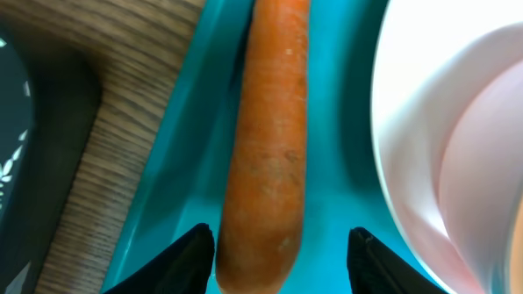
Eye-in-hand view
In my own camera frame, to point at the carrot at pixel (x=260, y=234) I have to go up.
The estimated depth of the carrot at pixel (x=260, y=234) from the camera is 80 millimeters.
